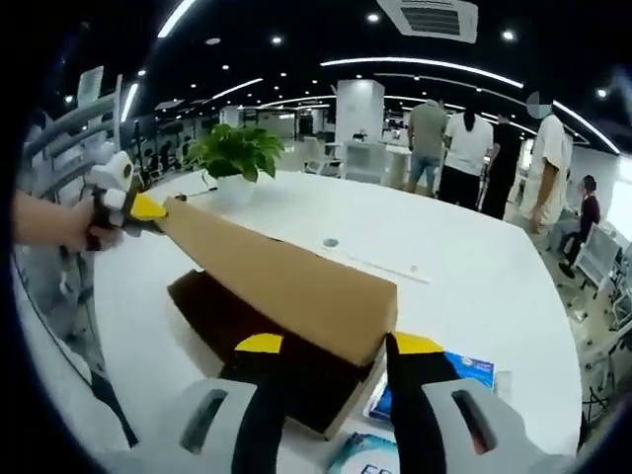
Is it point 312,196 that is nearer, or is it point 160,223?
point 160,223

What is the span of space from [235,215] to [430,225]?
0.656 metres

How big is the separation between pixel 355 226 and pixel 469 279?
0.351 meters

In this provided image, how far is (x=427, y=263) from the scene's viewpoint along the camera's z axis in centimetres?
45.6

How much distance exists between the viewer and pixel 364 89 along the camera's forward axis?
438.9 centimetres

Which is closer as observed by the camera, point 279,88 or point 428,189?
point 428,189

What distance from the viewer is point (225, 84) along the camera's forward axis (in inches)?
155.65

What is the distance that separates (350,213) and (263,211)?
0.298 meters

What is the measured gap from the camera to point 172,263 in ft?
1.379

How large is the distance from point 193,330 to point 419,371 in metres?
0.354

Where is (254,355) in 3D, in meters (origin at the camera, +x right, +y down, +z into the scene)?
(-0.034, 0.050, 0.077)

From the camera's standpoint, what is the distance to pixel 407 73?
348.8 centimetres

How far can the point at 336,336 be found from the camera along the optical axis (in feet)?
0.275

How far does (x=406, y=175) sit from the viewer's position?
3254mm

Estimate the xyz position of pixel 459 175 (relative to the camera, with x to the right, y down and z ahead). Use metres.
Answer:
(1.094, -0.559, 1.469)

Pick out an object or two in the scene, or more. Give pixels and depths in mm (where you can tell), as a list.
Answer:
- blue packet (475, 370): 163 mm
- white table (483, 287): 372 mm
- potted plant (237, 153): 602 mm
- brown cardboard shoe box lid (286, 287): 101 mm
- dark brown box (247, 331)

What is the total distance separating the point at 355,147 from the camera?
2378mm

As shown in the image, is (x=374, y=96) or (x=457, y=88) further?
(x=374, y=96)
